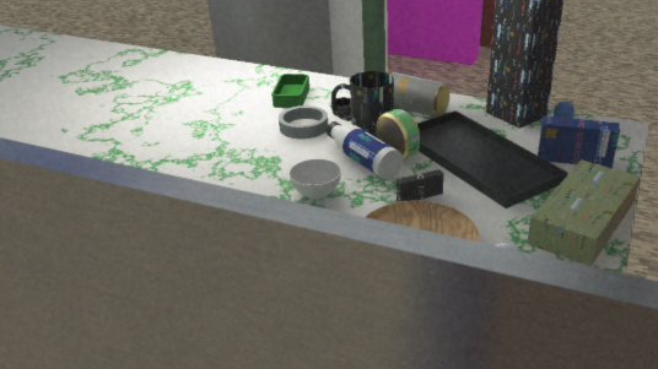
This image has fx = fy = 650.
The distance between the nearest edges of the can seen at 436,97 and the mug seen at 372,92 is 5.7 centimeters.
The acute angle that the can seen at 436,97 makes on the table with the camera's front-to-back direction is 53°.
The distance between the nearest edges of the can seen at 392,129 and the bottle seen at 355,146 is 1.2 centimeters.
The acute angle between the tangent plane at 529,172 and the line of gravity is 90°.
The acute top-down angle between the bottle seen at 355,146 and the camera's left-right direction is 56°.
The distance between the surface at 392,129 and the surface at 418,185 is 13.9 centimeters.
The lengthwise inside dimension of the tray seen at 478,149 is 28.4 centimeters.
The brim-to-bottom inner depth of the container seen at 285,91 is 2.3 centimeters.
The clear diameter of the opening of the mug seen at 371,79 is 7.7 centimeters.
